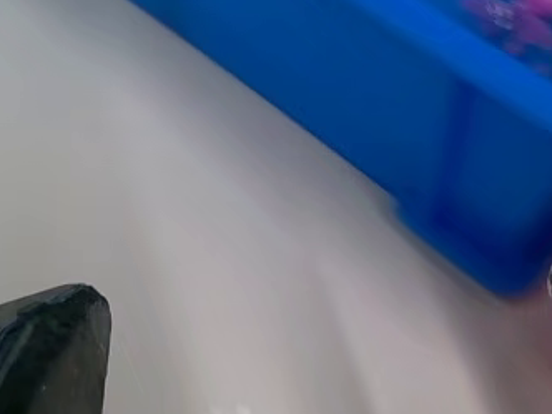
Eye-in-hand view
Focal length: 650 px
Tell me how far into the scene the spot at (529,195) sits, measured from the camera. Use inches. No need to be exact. 6
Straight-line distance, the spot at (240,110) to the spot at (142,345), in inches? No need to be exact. 4
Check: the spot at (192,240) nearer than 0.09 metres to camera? no
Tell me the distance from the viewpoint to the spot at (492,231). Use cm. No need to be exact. 19
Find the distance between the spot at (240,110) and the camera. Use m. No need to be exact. 0.24
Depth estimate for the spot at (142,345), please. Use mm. 198
